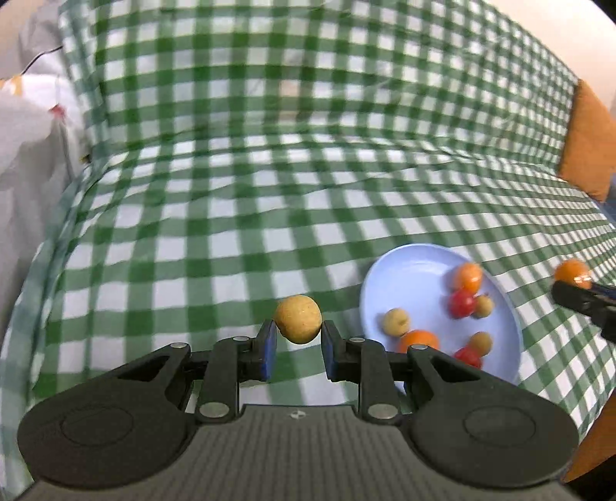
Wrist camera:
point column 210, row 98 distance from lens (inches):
16.4
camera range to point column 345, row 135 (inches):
20.3
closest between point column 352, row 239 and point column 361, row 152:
point column 352, row 239
